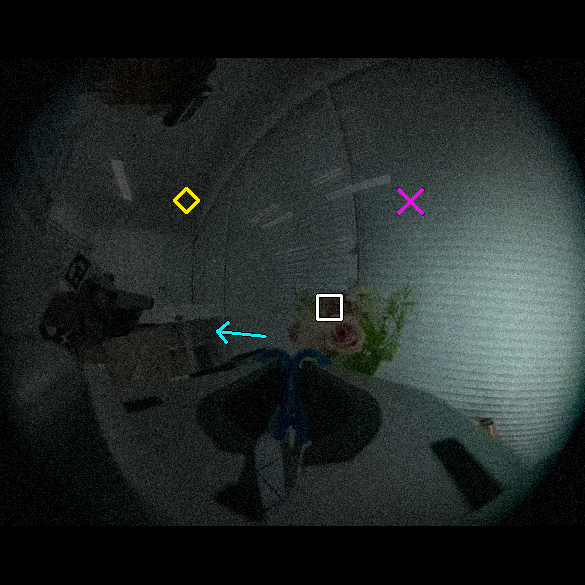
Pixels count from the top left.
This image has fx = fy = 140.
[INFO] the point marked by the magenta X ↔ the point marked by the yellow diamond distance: 465 centimetres.
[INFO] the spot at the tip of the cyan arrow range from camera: 139 centimetres.
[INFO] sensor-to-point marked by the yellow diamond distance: 273 centimetres.
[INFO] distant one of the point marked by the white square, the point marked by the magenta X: The point marked by the magenta X.
